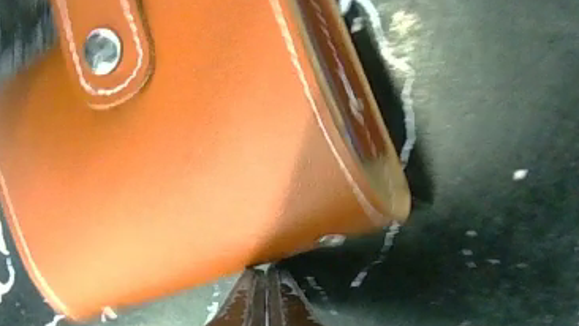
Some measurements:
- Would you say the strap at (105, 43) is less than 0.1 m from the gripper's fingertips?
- Yes.
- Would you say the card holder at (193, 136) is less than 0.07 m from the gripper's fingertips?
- Yes.
